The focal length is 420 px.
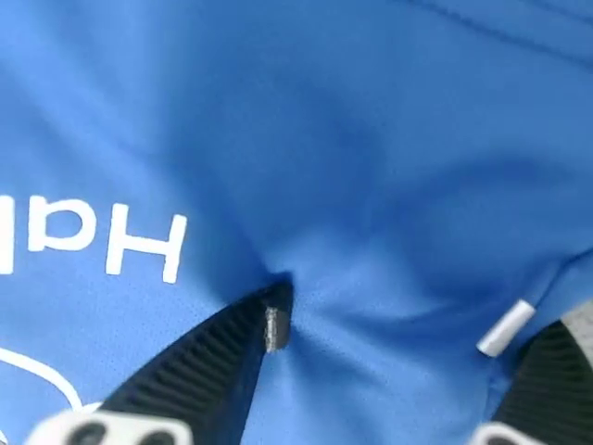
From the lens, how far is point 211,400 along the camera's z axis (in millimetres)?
85

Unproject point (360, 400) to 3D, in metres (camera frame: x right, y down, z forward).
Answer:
(0.017, 0.055, 0.131)

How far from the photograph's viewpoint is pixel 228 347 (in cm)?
10.0

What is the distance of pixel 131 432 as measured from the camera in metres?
0.073

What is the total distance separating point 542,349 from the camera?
10.4cm

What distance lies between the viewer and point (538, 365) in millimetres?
98

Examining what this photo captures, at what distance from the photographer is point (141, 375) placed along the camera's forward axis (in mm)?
87

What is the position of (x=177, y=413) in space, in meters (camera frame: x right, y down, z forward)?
(-0.025, 0.037, 0.081)

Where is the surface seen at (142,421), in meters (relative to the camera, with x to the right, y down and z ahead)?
(-0.029, 0.035, 0.075)

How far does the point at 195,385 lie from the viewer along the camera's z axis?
0.289ft

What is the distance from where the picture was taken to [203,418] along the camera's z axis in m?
0.081

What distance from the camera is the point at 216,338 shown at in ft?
0.333
